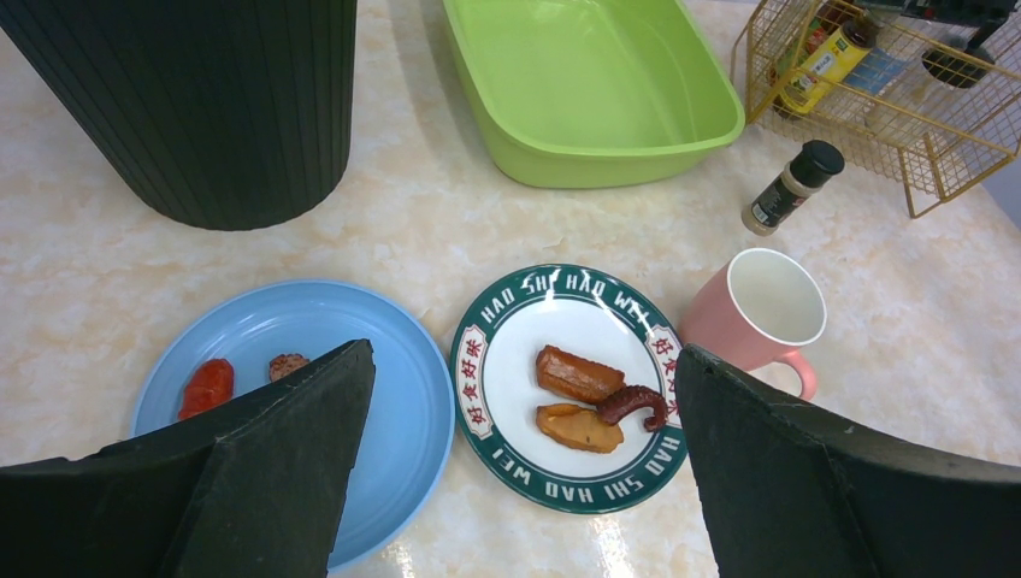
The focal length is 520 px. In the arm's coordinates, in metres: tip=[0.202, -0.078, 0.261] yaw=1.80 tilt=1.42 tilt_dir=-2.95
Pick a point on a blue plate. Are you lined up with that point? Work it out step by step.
Blue plate: at (399, 399)
Where the gripper would land if it went straight down: (441, 499)
Error right in the picture ≈ -0.036 m
Error up in the picture ≈ 0.066 m
Picture right, in the arm's axes = (cos(yaw), sin(yaw)) = (cos(1.80), sin(1.80)) = (-0.227, 0.974)
Picture up, in the arm's axes = (-sin(yaw), cos(yaw)) = (-0.974, -0.227)
Move = error right × picture right + error up × picture up = -0.036 × (-0.227, 0.974) + 0.066 × (-0.974, -0.227) = (-0.056, -0.050) m
New position = tip + move = (0.202, -0.078) + (-0.056, -0.050) = (0.146, -0.128) m
Distance to move = √((-0.056)² + (-0.050)²) = 0.075 m
Lined up (within 0.02 m)? 0.075 ≥ 0.02, so no
